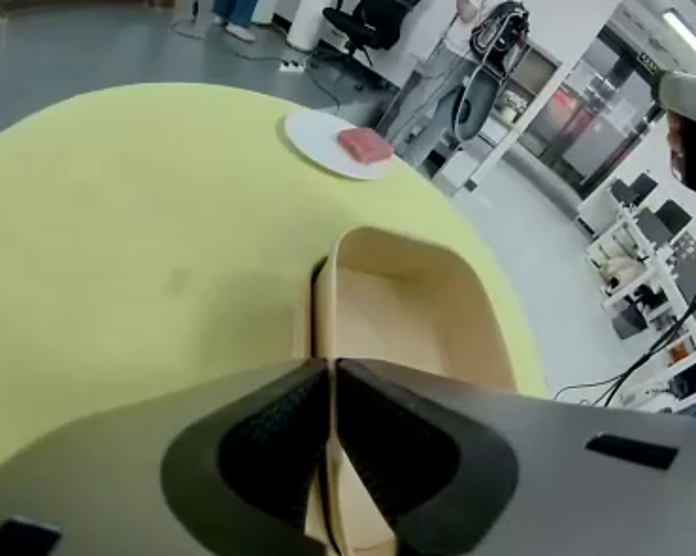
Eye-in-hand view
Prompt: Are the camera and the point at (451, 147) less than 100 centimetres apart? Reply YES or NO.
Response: NO.

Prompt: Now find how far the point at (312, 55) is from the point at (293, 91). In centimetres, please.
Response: Looks like 100 centimetres.

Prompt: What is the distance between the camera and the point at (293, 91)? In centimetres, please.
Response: It's roughly 137 centimetres from the lens.

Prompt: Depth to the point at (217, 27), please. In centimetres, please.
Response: I'd say 154 centimetres.

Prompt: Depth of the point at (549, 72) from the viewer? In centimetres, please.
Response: Around 140 centimetres.

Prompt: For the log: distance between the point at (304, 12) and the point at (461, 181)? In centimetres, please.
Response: Best guess: 192 centimetres.

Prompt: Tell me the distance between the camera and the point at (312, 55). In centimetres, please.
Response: About 194 centimetres from the camera.

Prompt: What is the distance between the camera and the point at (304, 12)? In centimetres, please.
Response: Looks like 168 centimetres.

